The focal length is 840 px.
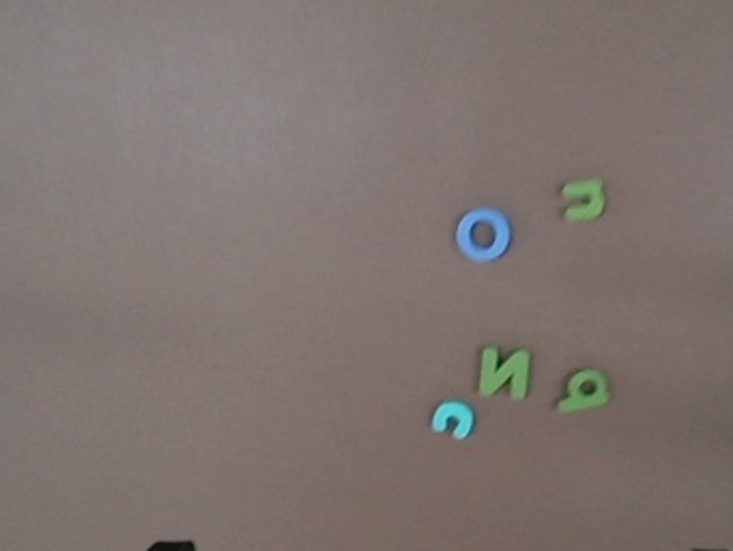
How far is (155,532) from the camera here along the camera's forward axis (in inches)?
22.99

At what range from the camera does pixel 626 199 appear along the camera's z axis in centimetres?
51.0

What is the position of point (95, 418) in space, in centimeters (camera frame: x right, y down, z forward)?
(-17.5, 9.4, 58.2)

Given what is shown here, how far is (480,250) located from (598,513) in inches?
7.52

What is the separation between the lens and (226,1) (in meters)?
0.538

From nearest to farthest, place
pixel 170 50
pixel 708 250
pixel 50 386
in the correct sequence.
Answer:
1. pixel 708 250
2. pixel 170 50
3. pixel 50 386

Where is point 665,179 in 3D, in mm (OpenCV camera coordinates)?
(188, -61, 505)

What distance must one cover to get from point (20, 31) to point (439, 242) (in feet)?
0.969

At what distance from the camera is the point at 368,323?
1.788 ft

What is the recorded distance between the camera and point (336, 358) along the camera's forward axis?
55.1 centimetres

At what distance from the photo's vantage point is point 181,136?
0.552 m

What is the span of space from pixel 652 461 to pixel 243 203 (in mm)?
313

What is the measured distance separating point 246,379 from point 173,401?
0.051 m

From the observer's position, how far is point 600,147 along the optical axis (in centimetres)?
50.9

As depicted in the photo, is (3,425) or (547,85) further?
(3,425)

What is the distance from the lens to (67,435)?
58.6cm

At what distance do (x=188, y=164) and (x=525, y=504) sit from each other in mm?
310

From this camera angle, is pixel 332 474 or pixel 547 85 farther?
pixel 332 474

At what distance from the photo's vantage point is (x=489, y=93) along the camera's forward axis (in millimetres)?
517

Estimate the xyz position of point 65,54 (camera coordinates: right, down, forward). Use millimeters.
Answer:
(-187, -139, 558)

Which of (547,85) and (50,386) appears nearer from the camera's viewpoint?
(547,85)

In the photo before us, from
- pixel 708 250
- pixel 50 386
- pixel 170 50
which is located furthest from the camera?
pixel 50 386

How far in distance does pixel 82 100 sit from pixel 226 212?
0.375ft
